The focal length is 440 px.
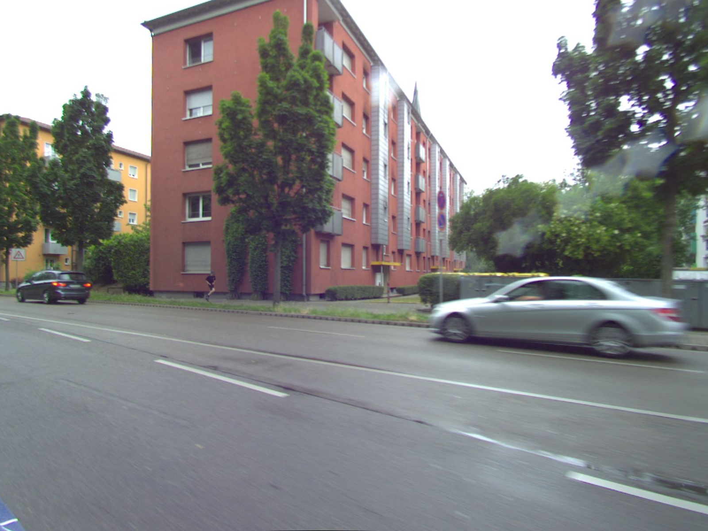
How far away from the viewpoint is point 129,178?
167 ft

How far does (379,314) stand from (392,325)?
1016 mm

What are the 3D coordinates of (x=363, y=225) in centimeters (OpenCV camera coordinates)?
(57, -241, 2728)

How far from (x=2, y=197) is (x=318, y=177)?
26.5 m

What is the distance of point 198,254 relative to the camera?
23335 mm

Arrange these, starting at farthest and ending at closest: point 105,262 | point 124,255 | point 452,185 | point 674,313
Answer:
1. point 452,185
2. point 105,262
3. point 124,255
4. point 674,313

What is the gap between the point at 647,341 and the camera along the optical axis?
7704 millimetres

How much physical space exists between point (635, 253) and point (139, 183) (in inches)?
2006

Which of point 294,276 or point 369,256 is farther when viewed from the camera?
point 369,256

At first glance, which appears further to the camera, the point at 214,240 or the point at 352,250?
the point at 352,250

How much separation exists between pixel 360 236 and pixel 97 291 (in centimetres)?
1450

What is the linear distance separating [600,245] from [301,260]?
12.9 meters

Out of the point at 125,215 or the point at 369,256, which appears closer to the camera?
the point at 369,256

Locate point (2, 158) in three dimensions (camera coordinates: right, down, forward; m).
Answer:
(-24.59, -7.30, 29.17)

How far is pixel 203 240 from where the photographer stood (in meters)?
22.9

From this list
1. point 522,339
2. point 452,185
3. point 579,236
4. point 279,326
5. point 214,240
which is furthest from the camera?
point 452,185

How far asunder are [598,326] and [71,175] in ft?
83.2

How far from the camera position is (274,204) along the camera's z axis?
59.4 feet

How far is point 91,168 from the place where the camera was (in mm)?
22937

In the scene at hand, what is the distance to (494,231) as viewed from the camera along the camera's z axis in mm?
23528

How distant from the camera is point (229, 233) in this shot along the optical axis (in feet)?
72.6

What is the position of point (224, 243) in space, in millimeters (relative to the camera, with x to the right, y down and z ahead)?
(-6710, -1105, 22388)

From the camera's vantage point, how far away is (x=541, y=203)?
71.7ft
